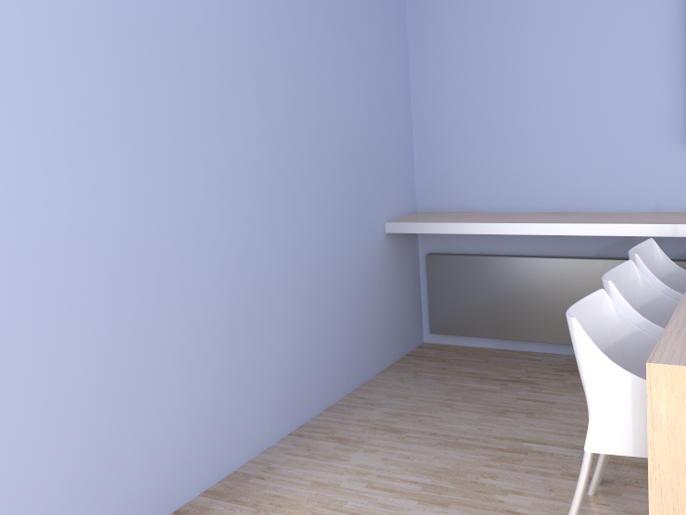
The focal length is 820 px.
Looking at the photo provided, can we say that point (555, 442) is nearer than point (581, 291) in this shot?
Yes

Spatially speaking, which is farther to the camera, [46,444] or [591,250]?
[591,250]

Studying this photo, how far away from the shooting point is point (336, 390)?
4.30m

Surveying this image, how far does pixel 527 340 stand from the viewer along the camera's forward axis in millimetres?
4874

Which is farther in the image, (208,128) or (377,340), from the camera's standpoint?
(377,340)

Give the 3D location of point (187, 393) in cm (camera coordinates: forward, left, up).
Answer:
(324, 61, -53)

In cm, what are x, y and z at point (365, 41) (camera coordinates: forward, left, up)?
(448, -12, 119)

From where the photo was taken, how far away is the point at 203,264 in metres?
3.30

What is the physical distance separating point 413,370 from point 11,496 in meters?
2.64

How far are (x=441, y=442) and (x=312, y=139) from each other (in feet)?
5.08

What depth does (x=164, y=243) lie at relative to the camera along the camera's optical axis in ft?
10.1

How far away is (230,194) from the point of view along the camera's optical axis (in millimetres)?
3437

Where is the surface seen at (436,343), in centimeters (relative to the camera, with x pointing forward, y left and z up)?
(525, -59, -54)

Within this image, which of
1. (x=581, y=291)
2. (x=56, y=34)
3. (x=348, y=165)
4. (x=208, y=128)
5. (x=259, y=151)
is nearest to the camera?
(x=56, y=34)

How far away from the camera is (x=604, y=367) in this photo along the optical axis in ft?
8.39

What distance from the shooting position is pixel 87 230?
2.75m

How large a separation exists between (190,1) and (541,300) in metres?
2.69

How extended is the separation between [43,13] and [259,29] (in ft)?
3.98

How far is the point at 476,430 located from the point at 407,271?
1440mm

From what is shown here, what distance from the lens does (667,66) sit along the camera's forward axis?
14.1 ft

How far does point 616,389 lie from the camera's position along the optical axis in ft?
8.38

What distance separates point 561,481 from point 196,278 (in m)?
1.63

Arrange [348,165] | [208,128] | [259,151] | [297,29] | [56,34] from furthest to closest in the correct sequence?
[348,165] > [297,29] > [259,151] > [208,128] > [56,34]
